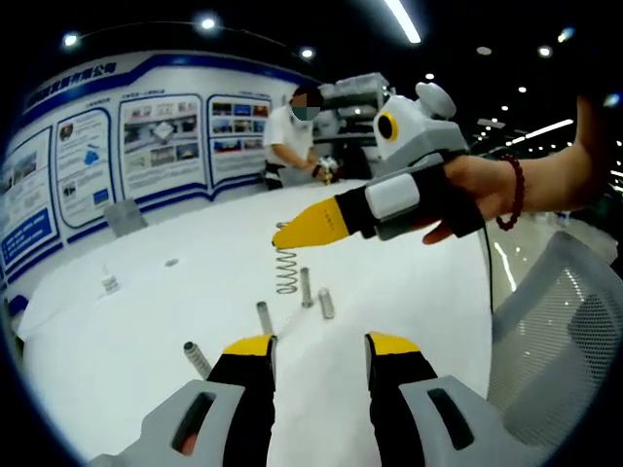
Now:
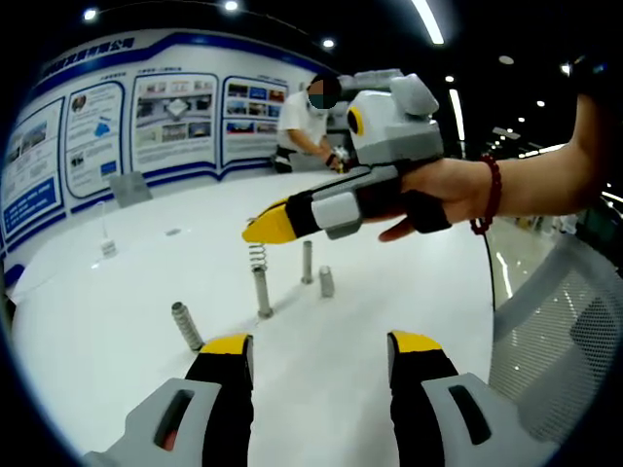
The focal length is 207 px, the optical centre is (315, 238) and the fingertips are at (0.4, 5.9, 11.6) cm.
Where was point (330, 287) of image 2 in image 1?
[330, 308]
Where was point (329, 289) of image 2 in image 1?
[329, 311]
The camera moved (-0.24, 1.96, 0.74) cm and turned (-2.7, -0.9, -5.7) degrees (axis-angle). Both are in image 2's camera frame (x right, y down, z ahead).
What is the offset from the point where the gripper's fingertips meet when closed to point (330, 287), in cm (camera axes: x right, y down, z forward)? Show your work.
Match in image 1: (330, 308)
Lens distortion: too large to triangulate
Depth ≈ 25.3 cm
Right of the camera = (x − centre x) × depth / focal length = (330 − 315) × 25.3 / 207 = 1.8 cm
Down from the camera = (y − centre y) × depth / focal length = (287 − 238) × 25.3 / 207 = 6.0 cm
Offset = (right, down, depth) − fingertips = (1.8, 6.0, 25.3) − (0.4, 5.9, 11.6) = (1.4, 0.1, 13.7) cm
Would the fingertips close on that exact spot? no
